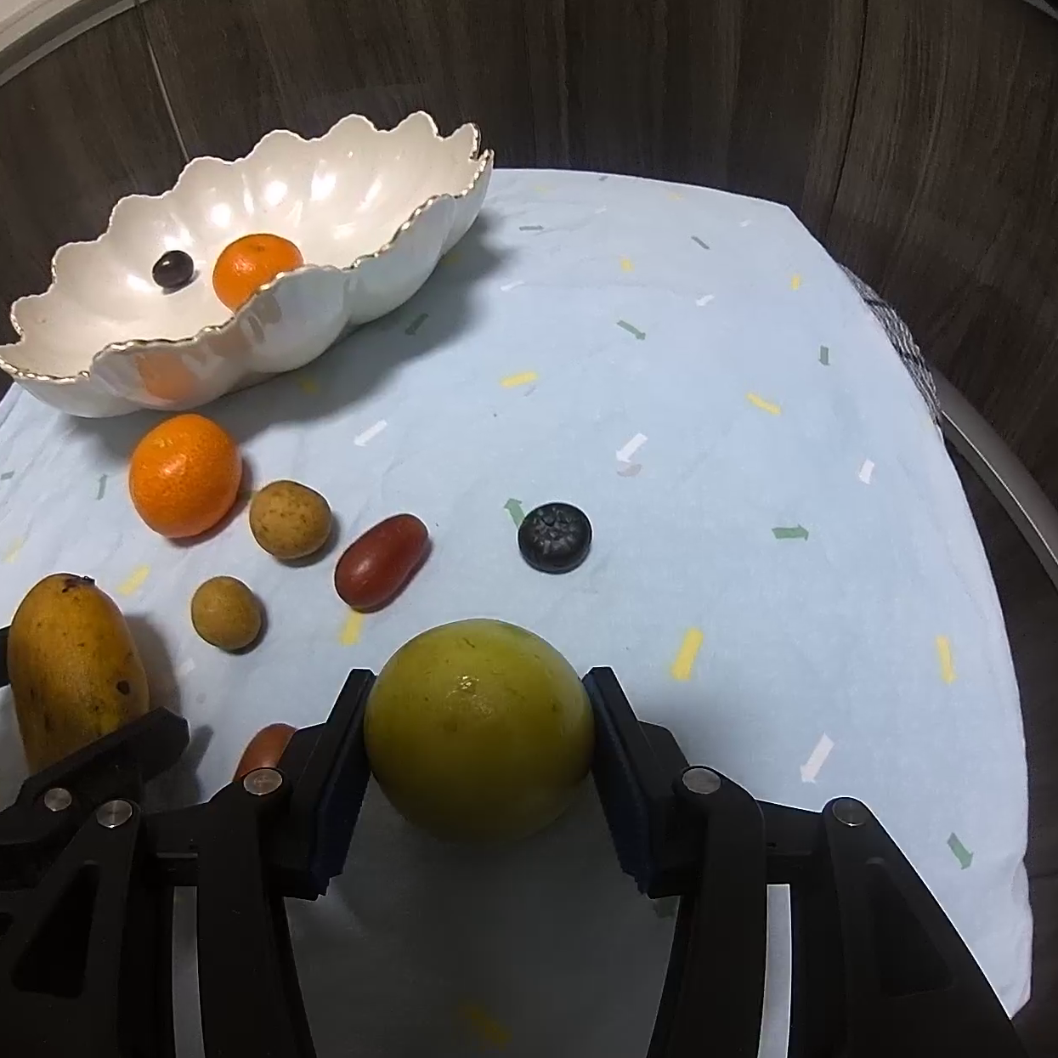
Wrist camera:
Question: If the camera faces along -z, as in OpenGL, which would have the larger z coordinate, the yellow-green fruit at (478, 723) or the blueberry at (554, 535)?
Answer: the yellow-green fruit

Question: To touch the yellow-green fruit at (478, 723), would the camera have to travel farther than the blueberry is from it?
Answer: no

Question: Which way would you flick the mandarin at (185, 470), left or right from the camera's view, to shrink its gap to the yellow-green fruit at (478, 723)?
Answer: right

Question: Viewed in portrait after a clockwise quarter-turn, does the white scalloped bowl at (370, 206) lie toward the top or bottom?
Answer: top

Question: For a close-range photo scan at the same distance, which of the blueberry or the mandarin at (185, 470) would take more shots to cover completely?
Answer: the mandarin

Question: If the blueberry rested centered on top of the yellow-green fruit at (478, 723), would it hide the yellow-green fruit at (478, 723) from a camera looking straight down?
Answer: no

